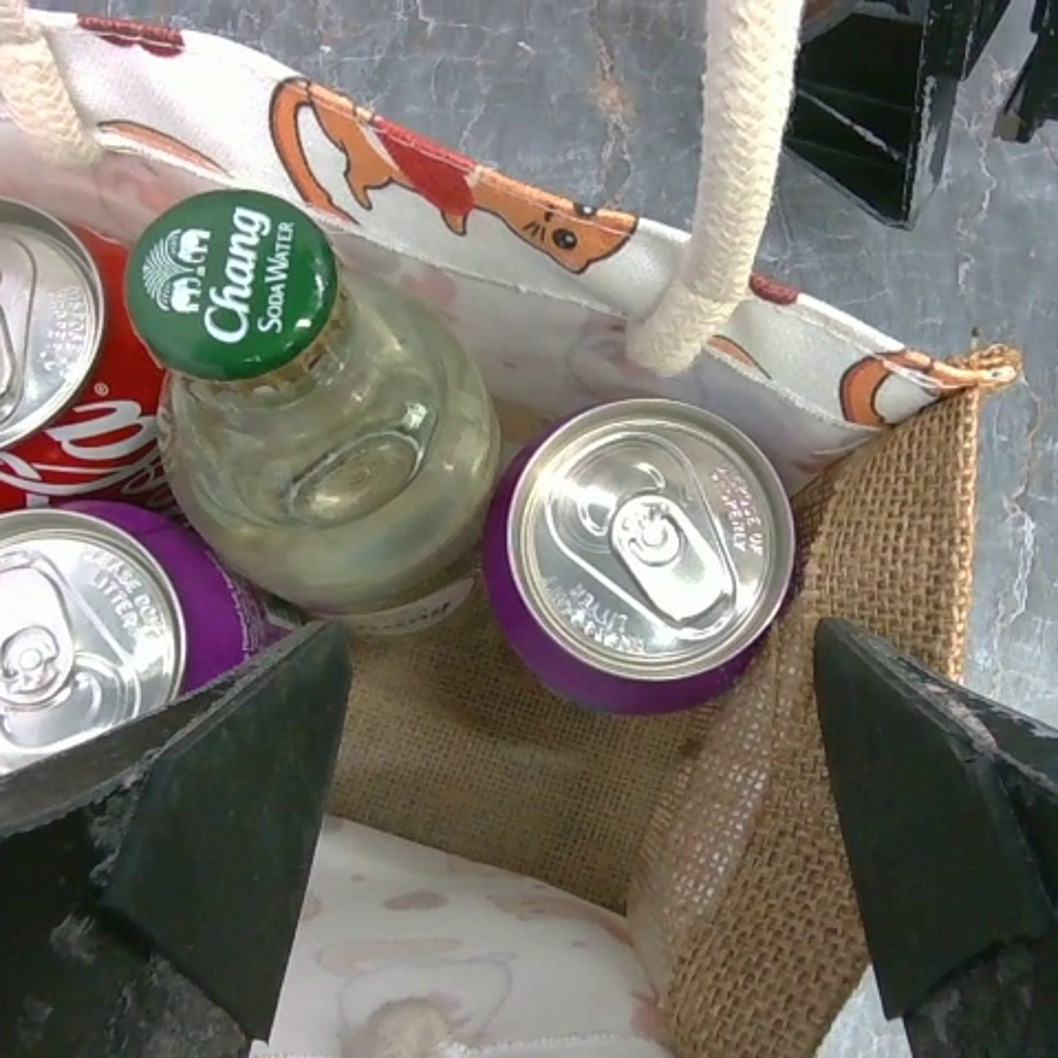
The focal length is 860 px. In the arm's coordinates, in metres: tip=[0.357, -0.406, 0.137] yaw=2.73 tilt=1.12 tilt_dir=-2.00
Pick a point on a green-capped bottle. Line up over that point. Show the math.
Green-capped bottle: pixel (329, 430)
Spot straight below the gripper: (576, 644)
Offset right in the image ≈ -0.041 m
Offset up in the image ≈ 0.032 m
Image right, in the arm's axes = (cos(yaw), sin(yaw)) = (cos(2.73), sin(2.73)) = (-0.916, 0.400)
Image up, in the arm's axes = (-sin(yaw), cos(yaw)) = (-0.400, -0.916)
Move = offset right × image right + offset up × image up = -0.041 × (-0.916, 0.400) + 0.032 × (-0.400, -0.916) = (0.025, -0.046) m
Goal = tip + move = (0.357, -0.406) + (0.025, -0.046) = (0.382, -0.452) m
Length of the move = √(0.025² + (-0.046)²) = 0.052 m
Already lined up (within 0.02 m)? 0.052 ≥ 0.02, so no
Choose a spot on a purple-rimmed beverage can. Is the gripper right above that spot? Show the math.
Purple-rimmed beverage can: pixel (638, 530)
Spot straight below the gripper: (576, 644)
Offset right in the image ≈ 0.011 m
Offset up in the image ≈ 0.021 m
Image right, in the arm's axes = (cos(yaw), sin(yaw)) = (cos(2.73), sin(2.73)) = (-0.916, 0.400)
Image up, in the arm's axes = (-sin(yaw), cos(yaw)) = (-0.400, -0.916)
Move = offset right × image right + offset up × image up = 0.011 × (-0.916, 0.400) + 0.021 × (-0.400, -0.916) = (-0.018, -0.015) m
Goal = tip + move = (0.357, -0.406) + (-0.018, -0.015) = (0.339, -0.421) m
Length of the move = √((-0.018)² + (-0.015)²) = 0.023 m
Lined up (within 0.02 m)? 0.023 ≥ 0.02, so no
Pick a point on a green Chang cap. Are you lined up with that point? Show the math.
Green Chang cap: pixel (232, 274)
Spot straight below the gripper: (576, 644)
Offset right in the image ≈ -0.045 m
Offset up in the image ≈ 0.041 m
Image right, in the arm's axes = (cos(yaw), sin(yaw)) = (cos(2.73), sin(2.73)) = (-0.916, 0.400)
Image up, in the arm's axes = (-sin(yaw), cos(yaw)) = (-0.400, -0.916)
Move = offset right × image right + offset up × image up = -0.045 × (-0.916, 0.400) + 0.041 × (-0.400, -0.916) = (0.025, -0.056) m
Goal = tip + move = (0.357, -0.406) + (0.025, -0.056) = (0.382, -0.462) m
Length of the move = √(0.025² + (-0.056)²) = 0.061 m
Lined up (within 0.02 m)? 0.061 ≥ 0.02, so no
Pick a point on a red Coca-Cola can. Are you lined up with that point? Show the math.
Red Coca-Cola can: pixel (16, 384)
Spot straight below the gripper: (576, 644)
Offset right in the image ≈ -0.105 m
Offset up in the image ≈ 0.048 m
Image right, in the arm's axes = (cos(yaw), sin(yaw)) = (cos(2.73), sin(2.73)) = (-0.916, 0.400)
Image up, in the arm's axes = (-sin(yaw), cos(yaw)) = (-0.400, -0.916)
Move = offset right × image right + offset up × image up = -0.105 × (-0.916, 0.400) + 0.048 × (-0.400, -0.916) = (0.077, -0.086) m
Goal = tip + move = (0.357, -0.406) + (0.077, -0.086) = (0.434, -0.492) m
Length of the move = √(0.077² + (-0.086)²) = 0.115 m
Lined up (within 0.02 m)? 0.115 ≥ 0.02, so no
